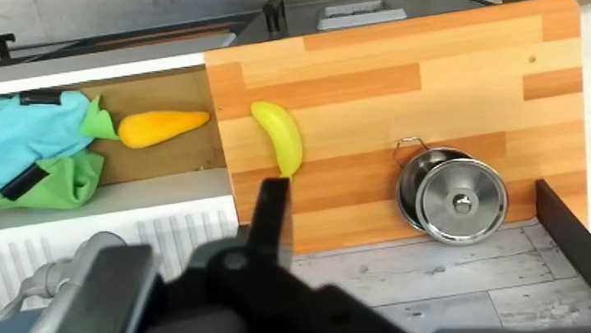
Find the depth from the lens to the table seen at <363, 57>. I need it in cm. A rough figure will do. roughly 62 cm
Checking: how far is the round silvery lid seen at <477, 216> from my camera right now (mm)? roughly 613 mm
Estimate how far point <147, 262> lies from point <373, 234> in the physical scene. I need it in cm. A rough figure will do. roughly 59 cm
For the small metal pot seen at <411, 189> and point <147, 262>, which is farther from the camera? the small metal pot seen at <411, 189>
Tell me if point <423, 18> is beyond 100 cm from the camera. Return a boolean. false
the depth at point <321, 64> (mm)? roughly 627 mm
